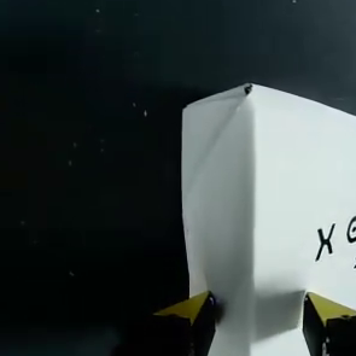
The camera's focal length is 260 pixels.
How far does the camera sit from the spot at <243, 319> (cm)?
Depth: 8.6 cm.
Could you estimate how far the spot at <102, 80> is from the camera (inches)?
Maybe 3.6 in.
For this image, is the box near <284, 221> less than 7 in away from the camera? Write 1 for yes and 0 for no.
1
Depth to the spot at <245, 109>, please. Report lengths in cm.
Close to 7.9 cm.
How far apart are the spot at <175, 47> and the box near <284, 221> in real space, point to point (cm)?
8.4 cm
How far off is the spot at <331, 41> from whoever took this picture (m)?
Roughly 0.142 m from the viewpoint.
